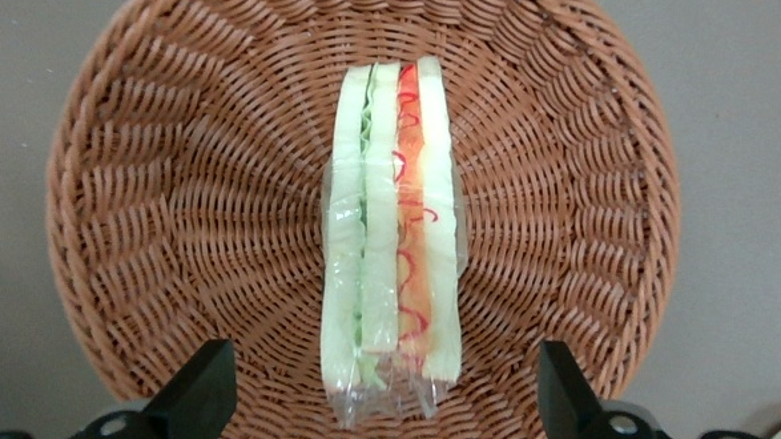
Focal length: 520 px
Laying a cloth over one half of the frame, right or left, which half leaves the part of the basket @ (161, 164) uncovered? Return JSON.

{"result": "right"}

Which side edge, right or left, would the basket @ (161, 164) leave the frame through if it took the shortest horizontal path out? Return JSON.

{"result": "left"}

